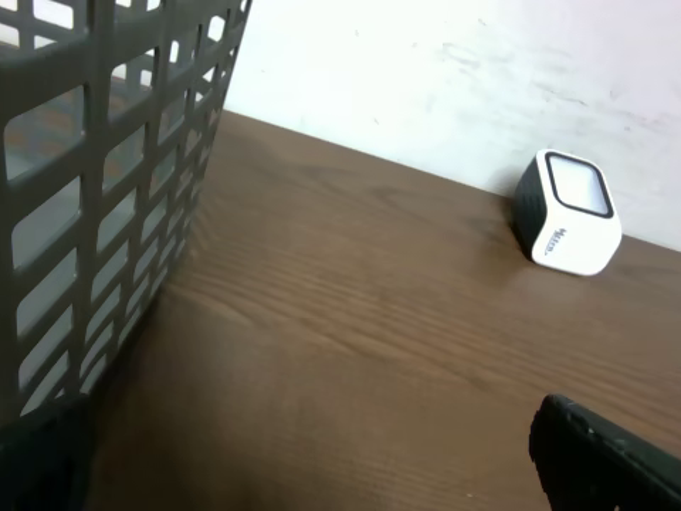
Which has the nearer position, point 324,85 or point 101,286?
point 101,286

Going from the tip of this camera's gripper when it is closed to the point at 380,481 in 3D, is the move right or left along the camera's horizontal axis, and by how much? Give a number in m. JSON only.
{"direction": "right", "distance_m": 0.030}

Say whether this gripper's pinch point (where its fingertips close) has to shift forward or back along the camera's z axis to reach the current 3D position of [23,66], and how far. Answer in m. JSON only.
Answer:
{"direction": "back", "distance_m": 0.022}

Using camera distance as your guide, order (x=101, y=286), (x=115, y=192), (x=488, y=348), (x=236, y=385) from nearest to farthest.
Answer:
(x=115, y=192) → (x=101, y=286) → (x=236, y=385) → (x=488, y=348)

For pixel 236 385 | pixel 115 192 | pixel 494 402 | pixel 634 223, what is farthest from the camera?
pixel 634 223

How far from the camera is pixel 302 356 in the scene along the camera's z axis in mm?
310

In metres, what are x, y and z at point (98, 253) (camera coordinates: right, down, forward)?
(-0.075, -0.001, 0.138)

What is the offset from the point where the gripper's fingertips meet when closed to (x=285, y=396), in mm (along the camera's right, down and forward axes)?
(-27, 53, 187)

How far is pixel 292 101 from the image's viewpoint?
573 millimetres

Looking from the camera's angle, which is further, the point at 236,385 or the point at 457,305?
the point at 457,305

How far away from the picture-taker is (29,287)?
0.101 meters

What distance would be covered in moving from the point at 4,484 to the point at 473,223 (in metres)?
0.519

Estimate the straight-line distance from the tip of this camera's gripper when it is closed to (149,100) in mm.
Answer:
100

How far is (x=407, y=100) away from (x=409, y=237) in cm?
19.3

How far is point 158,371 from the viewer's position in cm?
26.7

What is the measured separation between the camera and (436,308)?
1.304ft

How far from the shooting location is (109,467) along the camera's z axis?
0.713ft

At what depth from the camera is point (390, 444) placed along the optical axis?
27.9 centimetres

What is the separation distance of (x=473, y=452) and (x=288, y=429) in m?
0.119

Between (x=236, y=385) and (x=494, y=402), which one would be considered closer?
(x=236, y=385)

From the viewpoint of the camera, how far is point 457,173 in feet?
2.021

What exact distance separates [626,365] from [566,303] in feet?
0.250

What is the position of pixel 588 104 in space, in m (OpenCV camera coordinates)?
(0.289, -0.177, 0.556)

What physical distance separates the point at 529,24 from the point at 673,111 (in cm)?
20.3

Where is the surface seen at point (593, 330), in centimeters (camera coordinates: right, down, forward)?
(23.6, 7.0, 44.5)

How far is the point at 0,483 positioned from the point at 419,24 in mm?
554

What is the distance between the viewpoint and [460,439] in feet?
0.982
